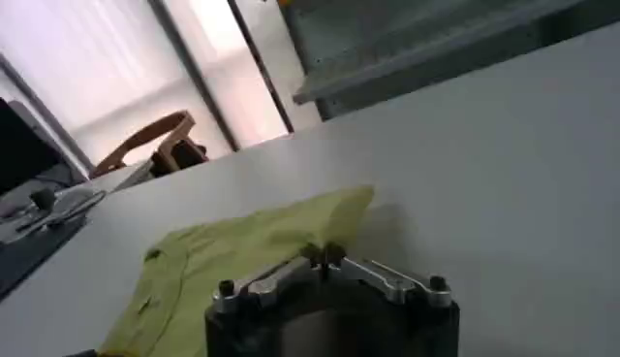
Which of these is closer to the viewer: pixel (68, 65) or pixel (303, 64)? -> Pixel (303, 64).
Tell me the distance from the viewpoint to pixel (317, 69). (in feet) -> 4.4 feet.
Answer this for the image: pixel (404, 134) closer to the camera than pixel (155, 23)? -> Yes.
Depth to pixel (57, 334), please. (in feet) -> 1.2 feet.
